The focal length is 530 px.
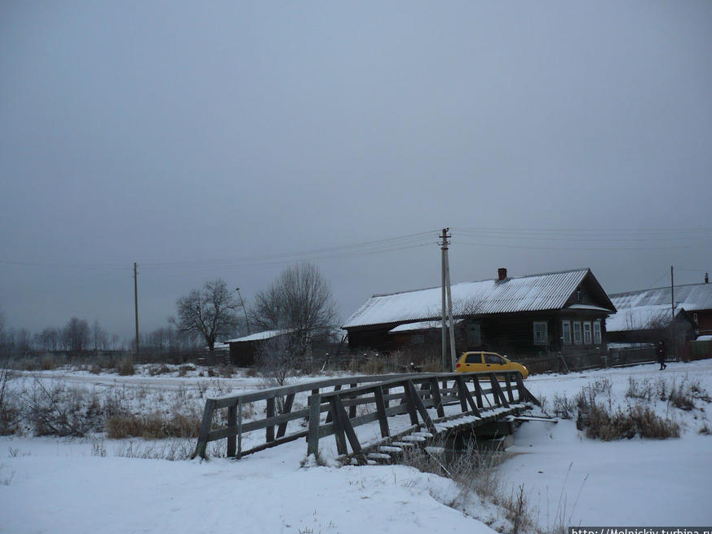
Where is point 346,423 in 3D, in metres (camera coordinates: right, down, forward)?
(-0.15, 2.35, 7.90)

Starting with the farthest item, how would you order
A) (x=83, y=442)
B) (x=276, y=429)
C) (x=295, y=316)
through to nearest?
1. (x=295, y=316)
2. (x=83, y=442)
3. (x=276, y=429)

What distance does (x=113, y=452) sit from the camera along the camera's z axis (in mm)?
11445

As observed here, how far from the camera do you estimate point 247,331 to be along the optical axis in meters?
71.6

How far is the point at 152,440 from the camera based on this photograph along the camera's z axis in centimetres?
1411

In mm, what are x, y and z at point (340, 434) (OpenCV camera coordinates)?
(-228, 2461, 7767)

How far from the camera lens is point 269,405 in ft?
29.2

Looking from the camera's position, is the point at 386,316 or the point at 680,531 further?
the point at 386,316

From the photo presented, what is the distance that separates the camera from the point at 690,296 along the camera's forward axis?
56073 mm

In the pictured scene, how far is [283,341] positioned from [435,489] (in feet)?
50.6

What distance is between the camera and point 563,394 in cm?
1663

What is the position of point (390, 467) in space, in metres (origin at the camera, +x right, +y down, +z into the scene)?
(0.44, 2.61, 6.87)

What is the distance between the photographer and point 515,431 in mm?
15727

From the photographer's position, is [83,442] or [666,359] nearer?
[83,442]

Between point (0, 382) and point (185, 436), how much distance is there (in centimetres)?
962

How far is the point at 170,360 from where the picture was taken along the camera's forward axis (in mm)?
41024

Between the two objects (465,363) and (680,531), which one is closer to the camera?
(680,531)

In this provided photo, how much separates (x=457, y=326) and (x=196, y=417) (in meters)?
21.1

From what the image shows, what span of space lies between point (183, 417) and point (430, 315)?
24634 mm

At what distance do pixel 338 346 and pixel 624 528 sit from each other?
3222 centimetres

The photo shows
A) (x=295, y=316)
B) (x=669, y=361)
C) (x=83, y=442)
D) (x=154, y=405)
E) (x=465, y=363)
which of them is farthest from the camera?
(x=295, y=316)

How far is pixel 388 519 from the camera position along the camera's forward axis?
509 centimetres

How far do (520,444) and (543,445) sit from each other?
0.64 m
